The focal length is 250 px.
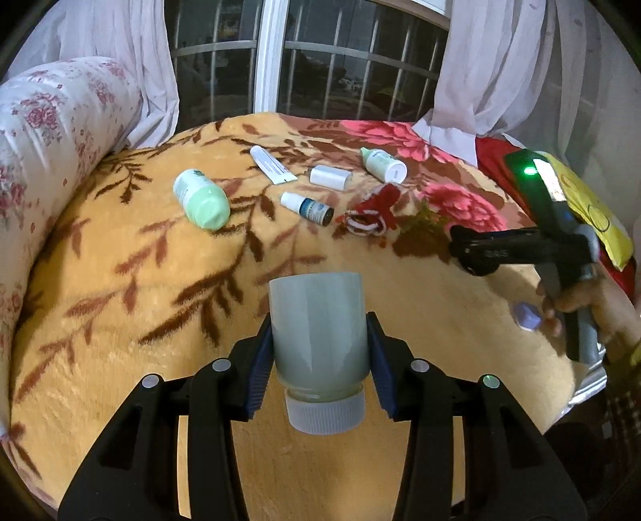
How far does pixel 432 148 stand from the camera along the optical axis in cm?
53.5

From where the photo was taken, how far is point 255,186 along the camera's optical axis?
0.32 meters

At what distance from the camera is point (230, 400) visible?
63 mm

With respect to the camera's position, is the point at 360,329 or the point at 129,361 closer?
the point at 360,329

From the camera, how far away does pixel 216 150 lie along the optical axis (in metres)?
0.39

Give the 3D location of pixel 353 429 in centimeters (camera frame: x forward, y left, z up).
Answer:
(12.1, -1.9, -10.1)

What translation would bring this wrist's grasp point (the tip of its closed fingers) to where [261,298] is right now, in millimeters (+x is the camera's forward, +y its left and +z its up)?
(74, 51, 2)

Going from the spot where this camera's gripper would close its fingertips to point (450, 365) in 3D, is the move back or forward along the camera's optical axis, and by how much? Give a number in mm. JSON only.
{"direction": "forward", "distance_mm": 27}

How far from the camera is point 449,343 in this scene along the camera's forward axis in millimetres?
175

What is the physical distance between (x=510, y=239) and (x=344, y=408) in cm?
19.2

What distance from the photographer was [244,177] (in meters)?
0.34

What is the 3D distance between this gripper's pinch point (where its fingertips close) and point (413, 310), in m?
0.11

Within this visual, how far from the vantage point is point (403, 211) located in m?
0.34

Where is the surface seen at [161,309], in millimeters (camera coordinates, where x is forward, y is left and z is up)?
(174, 136, -42)

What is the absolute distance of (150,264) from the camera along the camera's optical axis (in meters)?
0.20

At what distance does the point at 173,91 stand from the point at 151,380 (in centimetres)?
59.3

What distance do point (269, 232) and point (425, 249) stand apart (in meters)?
0.19

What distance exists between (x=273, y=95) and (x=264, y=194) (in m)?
0.34

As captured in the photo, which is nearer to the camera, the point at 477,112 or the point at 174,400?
the point at 174,400

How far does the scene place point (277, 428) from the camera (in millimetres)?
119

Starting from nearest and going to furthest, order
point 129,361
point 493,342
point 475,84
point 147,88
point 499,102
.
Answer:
point 129,361 < point 493,342 < point 147,88 < point 475,84 < point 499,102

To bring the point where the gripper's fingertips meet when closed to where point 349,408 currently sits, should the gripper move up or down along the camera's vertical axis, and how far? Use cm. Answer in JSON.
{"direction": "down", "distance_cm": 2.7}

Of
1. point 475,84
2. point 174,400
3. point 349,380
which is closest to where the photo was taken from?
point 174,400

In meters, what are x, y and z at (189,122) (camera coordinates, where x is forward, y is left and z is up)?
(0.558, 0.384, 0.398)

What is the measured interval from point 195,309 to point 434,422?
7.34 inches

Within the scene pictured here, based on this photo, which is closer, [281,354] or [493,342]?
[281,354]

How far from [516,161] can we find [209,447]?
0.861 ft
